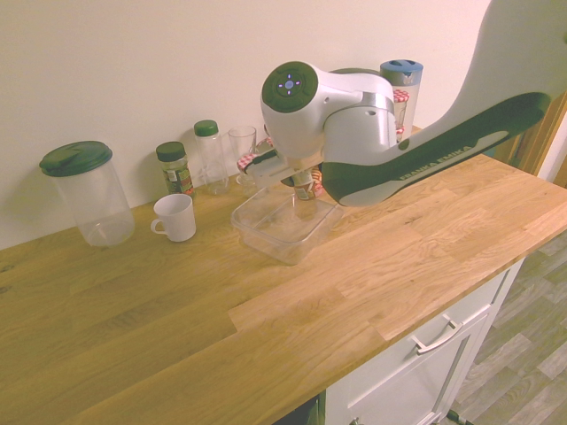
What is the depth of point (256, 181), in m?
0.630
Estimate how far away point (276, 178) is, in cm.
65.2
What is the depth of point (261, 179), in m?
0.624
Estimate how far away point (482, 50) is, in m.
0.312
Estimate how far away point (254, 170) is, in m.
0.603
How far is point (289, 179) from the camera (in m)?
0.708
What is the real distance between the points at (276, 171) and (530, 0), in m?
0.417
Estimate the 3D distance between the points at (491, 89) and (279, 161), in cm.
34.3
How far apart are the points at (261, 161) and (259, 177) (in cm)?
3.3
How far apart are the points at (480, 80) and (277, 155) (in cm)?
33.9
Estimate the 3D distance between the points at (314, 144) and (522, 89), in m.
0.272
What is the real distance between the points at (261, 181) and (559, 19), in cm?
45.6
